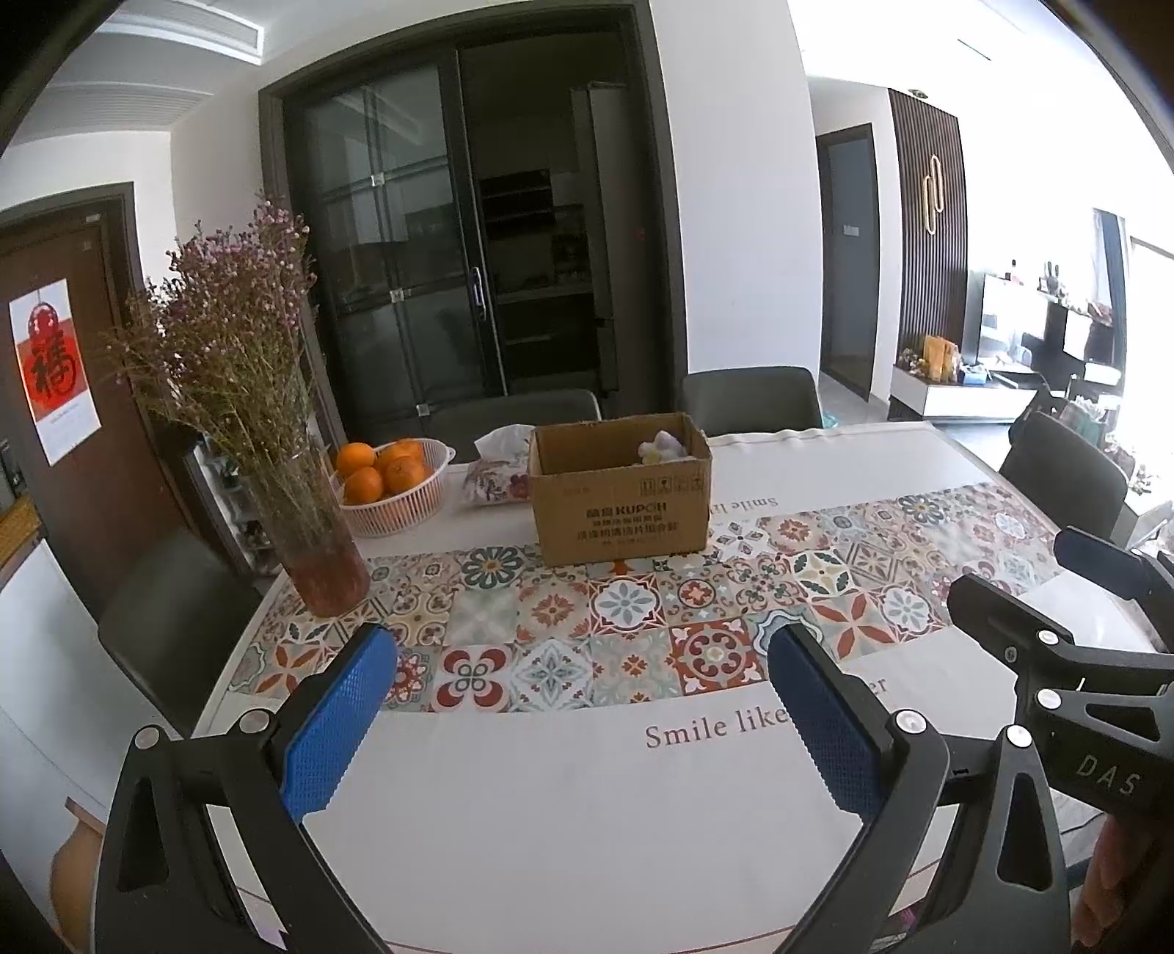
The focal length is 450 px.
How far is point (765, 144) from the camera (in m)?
1.174
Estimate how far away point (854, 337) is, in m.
3.114
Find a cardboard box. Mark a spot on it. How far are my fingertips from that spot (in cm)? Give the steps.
Where the fingertips would meet: pixel (581, 616), depth ≈ 13.1 cm
Cardboard box: pixel (601, 505), depth ≈ 57.0 cm
Forward = object depth - fingertip depth = 57.0 - 13.1 = 43.9 cm
Right of the fingertips ≈ 2.5 cm
Down from the fingertips ≈ -2.7 cm
Straight-line distance = √(forward² + right² + down²) = √(43.9² + 2.5² + (-2.7)²) = 44.1 cm
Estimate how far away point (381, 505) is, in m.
0.697
